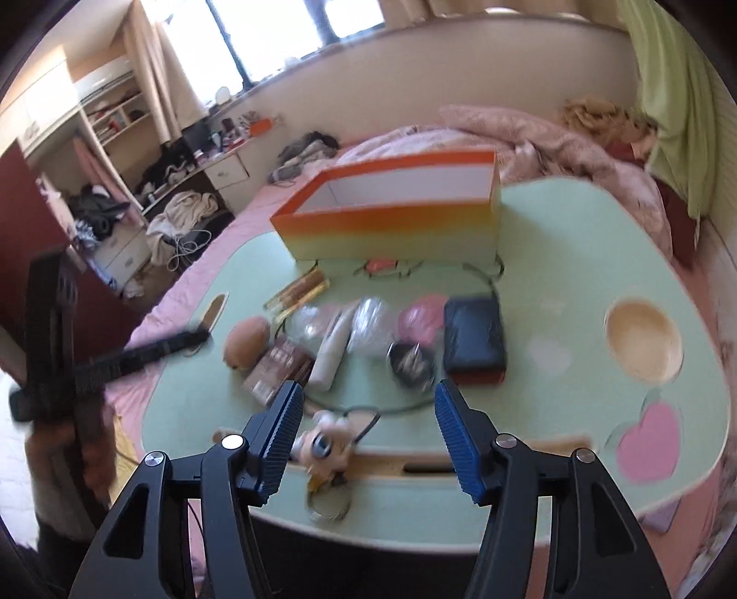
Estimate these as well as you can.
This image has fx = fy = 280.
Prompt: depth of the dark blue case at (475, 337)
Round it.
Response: 17 centimetres from the camera.

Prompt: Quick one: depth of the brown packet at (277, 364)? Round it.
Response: 21 centimetres.

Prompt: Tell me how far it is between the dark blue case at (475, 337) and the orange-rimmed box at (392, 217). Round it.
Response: Straight line: 13 centimetres.

